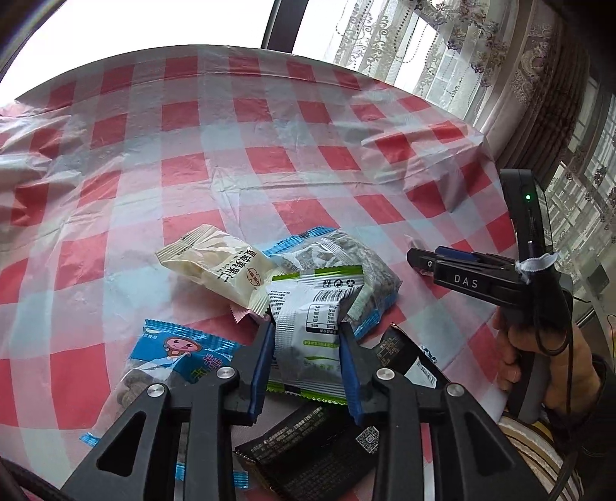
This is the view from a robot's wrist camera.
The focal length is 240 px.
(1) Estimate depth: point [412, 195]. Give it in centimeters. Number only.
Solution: 35.1
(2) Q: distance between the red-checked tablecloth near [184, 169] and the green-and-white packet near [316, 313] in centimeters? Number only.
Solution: 24.0
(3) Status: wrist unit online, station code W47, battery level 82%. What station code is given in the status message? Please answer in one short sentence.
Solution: The station code is W47.
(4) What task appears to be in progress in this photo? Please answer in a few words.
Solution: Picking up snack packets.
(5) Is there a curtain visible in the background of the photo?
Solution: Yes, a curtain is visible in the background.
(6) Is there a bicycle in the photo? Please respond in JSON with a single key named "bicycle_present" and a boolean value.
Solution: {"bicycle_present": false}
